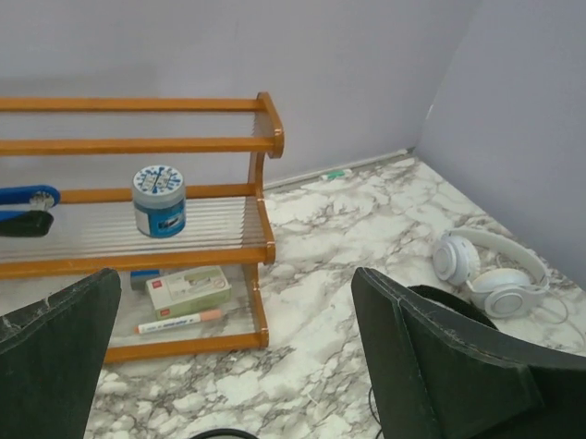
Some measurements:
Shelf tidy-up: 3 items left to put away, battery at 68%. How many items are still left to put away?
3 items
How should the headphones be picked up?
Grip them gently by the headband and lift slowly, without squeezing or twisting the ear cups.
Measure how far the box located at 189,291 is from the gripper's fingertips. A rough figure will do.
44 cm
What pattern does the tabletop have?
It has a marble pattern, with grey veins over a white background.
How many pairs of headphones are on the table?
There is one pair of headphones on the table.
